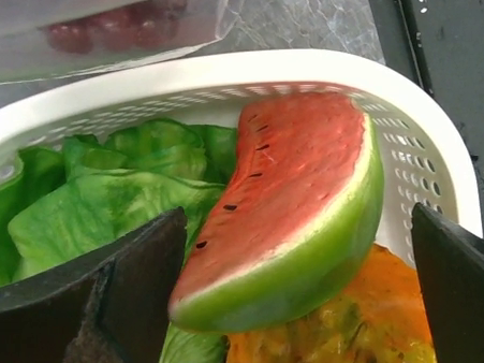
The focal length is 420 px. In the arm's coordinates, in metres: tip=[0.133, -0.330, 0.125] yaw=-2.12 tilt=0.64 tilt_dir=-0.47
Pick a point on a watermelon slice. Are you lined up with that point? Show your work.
Watermelon slice: at (288, 235)
Where the gripper would land, going straight down: (297, 217)
Gap right in the picture ≈ 0.000 m
Gap up in the picture ≈ 0.006 m (as if seen from straight overhead; perspective puts the point's pixel below the landing spot)
Picture right, in the arm's axes = (cos(yaw), sin(yaw)) = (cos(-2.12), sin(-2.12)) = (-0.522, -0.853)
Picture up, in the arm's axes = (-sin(yaw), cos(yaw)) = (0.853, -0.522)
Move = gap right × picture right + gap up × picture up = 0.000 × (-0.522, -0.853) + 0.006 × (0.853, -0.522) = (0.005, -0.003) m
Target = tip + move = (0.133, -0.330) + (0.005, -0.003) = (0.138, -0.333) m
Length of the move = √(0.005² + (-0.003)²) = 0.006 m
Lined up (within 0.02 m)? 0.006 < 0.02, so yes
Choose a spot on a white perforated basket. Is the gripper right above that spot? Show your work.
White perforated basket: at (428, 168)
Where the gripper would land, going straight down: (297, 217)
Gap right in the picture ≈ 0.057 m
Gap up in the picture ≈ 0.007 m
Picture right, in the arm's axes = (cos(yaw), sin(yaw)) = (cos(-2.12), sin(-2.12)) = (-0.522, -0.853)
Picture up, in the arm's axes = (-sin(yaw), cos(yaw)) = (0.853, -0.522)
Move = gap right × picture right + gap up × picture up = 0.057 × (-0.522, -0.853) + 0.007 × (0.853, -0.522) = (-0.024, -0.052) m
Target = tip + move = (0.133, -0.330) + (-0.024, -0.052) = (0.109, -0.382) m
Length of the move = √((-0.024)² + (-0.052)²) = 0.057 m
Lined up (within 0.02 m)? 0.057 ≥ 0.02, so no
